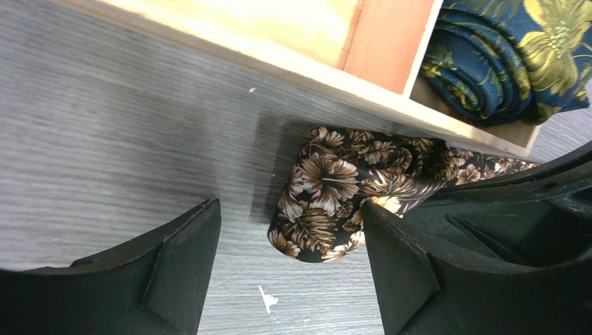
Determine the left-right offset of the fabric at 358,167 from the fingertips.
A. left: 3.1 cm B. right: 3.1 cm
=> B.
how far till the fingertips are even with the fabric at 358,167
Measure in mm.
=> 6 mm
